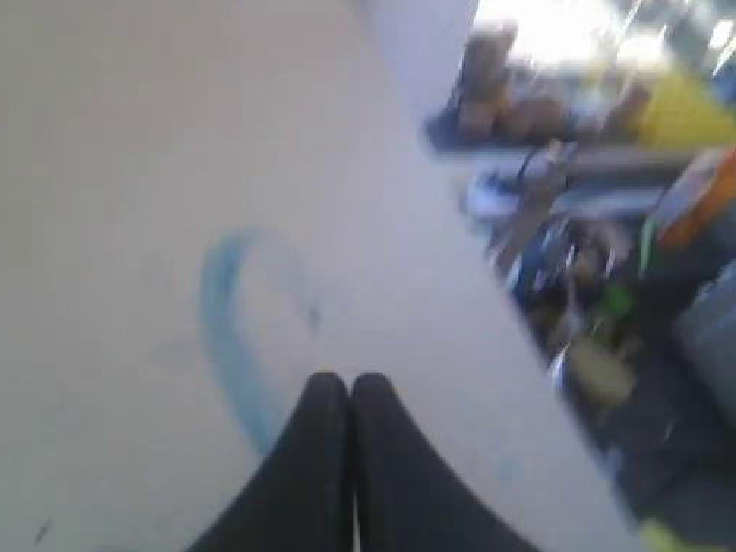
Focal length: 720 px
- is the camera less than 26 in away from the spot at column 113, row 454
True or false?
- True
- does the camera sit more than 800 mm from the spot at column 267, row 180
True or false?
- False
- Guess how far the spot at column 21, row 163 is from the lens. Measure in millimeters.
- 418 mm
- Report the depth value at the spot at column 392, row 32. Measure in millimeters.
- 695 mm
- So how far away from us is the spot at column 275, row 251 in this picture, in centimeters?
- 42.7 cm
